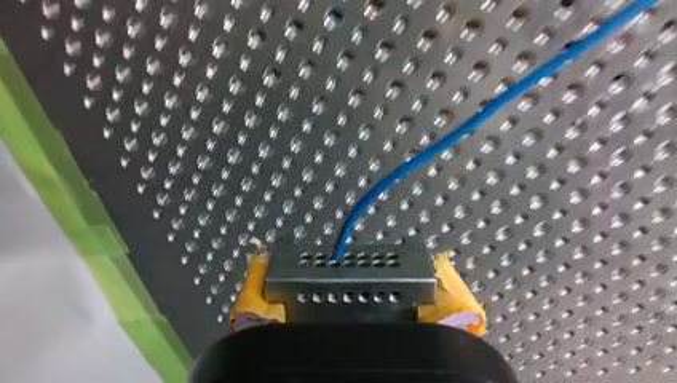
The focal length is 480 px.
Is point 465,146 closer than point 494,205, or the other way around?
point 465,146

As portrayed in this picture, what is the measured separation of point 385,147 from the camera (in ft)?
0.866

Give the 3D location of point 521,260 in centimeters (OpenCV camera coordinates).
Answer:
(10.9, 3.4, 29.1)

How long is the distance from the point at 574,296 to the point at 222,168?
0.752 feet

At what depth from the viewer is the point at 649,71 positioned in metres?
0.218

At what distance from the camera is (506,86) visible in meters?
0.232

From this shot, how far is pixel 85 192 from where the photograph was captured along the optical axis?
317 millimetres

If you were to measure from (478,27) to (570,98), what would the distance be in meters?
0.057

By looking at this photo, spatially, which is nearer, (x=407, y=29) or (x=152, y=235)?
(x=407, y=29)

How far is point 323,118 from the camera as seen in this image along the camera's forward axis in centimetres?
25.8

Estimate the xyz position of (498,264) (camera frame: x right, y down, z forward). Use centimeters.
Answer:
(9.7, 3.6, 29.4)

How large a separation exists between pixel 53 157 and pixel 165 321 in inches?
5.98

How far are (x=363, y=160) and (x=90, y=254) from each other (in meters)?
0.221

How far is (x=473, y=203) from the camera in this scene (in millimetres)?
272

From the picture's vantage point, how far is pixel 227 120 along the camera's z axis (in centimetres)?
26.8

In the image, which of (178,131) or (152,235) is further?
(152,235)

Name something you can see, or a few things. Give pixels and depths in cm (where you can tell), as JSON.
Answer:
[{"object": "green tape", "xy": [72, 216], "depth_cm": 33.3}, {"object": "dark perforated block", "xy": [352, 264]}]

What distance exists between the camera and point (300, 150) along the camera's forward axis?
27.2 centimetres
